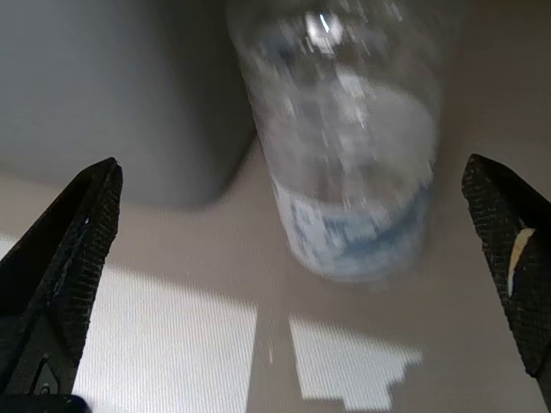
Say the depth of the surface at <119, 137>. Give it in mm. It's roughly 224 millimetres from the lens.
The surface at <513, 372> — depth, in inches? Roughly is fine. I'd say 8 inches.
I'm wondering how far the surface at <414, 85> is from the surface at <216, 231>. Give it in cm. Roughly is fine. That's roughly 14 centimetres.
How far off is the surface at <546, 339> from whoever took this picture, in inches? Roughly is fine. 3 inches.
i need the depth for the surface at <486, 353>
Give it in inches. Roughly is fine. Roughly 8 inches.
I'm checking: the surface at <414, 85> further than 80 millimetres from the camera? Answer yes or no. yes
